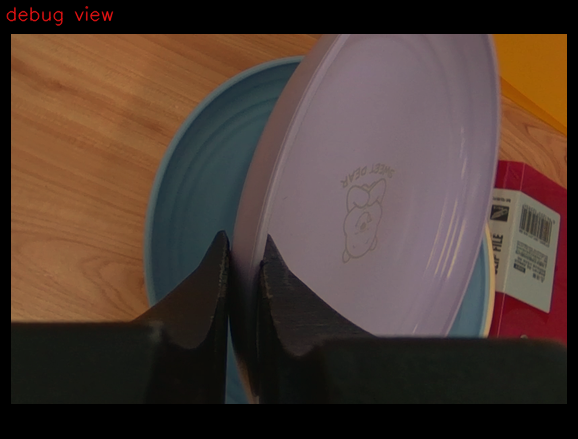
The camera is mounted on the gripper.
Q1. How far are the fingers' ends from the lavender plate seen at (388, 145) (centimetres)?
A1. About 7.4 centimeters from the lavender plate seen at (388, 145).

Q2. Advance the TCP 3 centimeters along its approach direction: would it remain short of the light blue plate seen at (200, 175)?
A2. Yes

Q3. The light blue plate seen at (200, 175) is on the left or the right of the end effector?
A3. Left, I think.

